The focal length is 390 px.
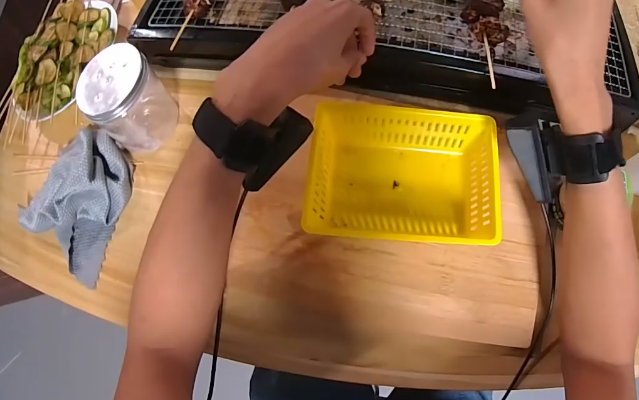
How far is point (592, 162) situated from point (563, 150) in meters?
0.026

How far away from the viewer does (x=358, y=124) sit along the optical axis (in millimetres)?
341

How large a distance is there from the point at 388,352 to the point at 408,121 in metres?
0.208

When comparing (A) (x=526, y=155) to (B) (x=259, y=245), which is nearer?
(A) (x=526, y=155)

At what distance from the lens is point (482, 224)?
0.310m

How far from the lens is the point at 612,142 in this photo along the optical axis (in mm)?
193

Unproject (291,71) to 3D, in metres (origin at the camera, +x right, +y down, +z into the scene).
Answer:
(-0.019, -0.083, 0.241)

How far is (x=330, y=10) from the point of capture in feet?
0.850

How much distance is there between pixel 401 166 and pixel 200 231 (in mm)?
197

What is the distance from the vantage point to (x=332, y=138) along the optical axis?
0.362 meters

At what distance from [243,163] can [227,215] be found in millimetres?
43

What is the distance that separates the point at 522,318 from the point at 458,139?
18.1 cm

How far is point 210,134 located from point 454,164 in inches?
9.10

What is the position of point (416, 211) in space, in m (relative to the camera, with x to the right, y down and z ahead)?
(0.088, 0.011, 0.343)

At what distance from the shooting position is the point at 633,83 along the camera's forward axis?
0.313m

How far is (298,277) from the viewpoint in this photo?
1.117 feet

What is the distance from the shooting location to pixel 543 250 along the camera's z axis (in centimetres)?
32.3

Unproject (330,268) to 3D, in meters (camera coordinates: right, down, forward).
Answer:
(0.009, 0.061, 0.338)

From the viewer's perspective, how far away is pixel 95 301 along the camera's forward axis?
361mm
